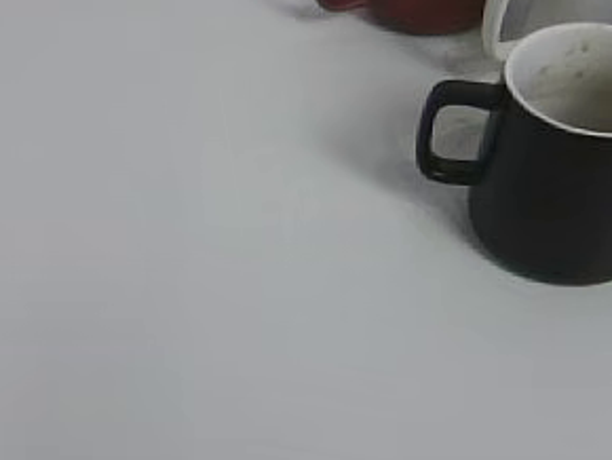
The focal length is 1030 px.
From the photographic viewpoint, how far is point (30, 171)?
0.536m

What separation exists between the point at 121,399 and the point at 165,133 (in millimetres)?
180

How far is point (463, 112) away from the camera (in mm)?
573

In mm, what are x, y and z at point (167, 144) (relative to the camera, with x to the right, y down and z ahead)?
(-74, -46, 554)

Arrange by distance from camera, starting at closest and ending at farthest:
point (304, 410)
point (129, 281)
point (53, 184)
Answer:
point (304, 410) → point (129, 281) → point (53, 184)

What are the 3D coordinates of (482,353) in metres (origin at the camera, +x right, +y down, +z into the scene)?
(0.077, 0.054, 0.454)

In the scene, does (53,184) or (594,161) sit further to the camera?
(53,184)

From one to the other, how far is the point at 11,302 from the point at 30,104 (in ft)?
0.496

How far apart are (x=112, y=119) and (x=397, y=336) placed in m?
0.213

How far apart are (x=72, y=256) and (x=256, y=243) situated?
0.289 ft

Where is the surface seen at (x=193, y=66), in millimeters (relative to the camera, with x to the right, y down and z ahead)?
(-66, -95, 607)

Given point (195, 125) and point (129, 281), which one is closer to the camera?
point (129, 281)

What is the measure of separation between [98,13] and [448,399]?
34.9 cm

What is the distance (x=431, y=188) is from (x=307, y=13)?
173mm

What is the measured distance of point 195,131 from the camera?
56.3cm

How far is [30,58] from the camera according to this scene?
0.610 m

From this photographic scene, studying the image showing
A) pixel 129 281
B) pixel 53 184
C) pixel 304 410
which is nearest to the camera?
pixel 304 410

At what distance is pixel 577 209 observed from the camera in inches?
17.97

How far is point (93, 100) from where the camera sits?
0.582 meters

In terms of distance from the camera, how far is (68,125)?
0.564 m

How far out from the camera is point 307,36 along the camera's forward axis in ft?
2.064

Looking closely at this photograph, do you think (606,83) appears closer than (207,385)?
No

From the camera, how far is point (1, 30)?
631 millimetres
